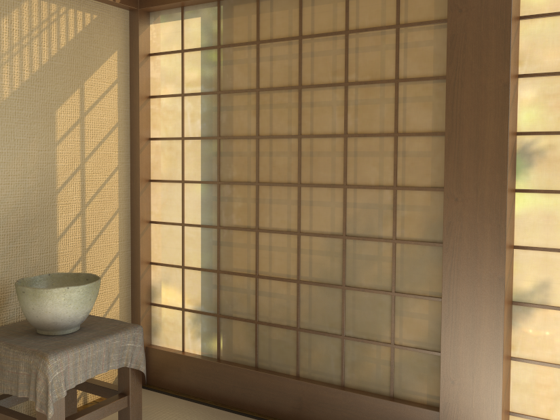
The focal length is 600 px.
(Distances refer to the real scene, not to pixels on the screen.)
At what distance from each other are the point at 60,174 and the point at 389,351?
1892mm

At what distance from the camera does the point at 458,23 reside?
254 cm

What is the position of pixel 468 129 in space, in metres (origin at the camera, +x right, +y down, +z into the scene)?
(0.80, -0.34, 2.56)

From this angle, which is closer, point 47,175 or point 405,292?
point 405,292

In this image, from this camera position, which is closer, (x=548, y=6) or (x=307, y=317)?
(x=548, y=6)

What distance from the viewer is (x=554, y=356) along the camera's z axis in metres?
2.65

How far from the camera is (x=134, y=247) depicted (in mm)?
3578

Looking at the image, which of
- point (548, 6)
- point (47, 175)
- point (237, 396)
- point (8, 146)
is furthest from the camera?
point (237, 396)

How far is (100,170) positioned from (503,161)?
6.93 ft

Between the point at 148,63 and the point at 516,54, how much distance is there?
2044 millimetres

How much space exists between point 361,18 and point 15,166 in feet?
5.95

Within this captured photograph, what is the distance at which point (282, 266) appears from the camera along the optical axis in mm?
3175

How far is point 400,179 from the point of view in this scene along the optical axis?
2.82 metres

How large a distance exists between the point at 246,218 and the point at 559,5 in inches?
70.4

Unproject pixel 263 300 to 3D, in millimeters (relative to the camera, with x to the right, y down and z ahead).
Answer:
(-92, 488, 3253)

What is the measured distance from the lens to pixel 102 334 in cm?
261

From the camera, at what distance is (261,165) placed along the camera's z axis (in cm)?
320

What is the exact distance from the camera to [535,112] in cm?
261

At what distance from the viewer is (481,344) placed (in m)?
2.60

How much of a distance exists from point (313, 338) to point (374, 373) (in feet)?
1.14

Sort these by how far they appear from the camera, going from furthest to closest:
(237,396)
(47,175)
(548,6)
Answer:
(237,396)
(47,175)
(548,6)

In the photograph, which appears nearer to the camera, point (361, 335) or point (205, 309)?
point (361, 335)

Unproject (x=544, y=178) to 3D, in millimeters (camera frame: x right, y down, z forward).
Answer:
(1135, -135, 2613)
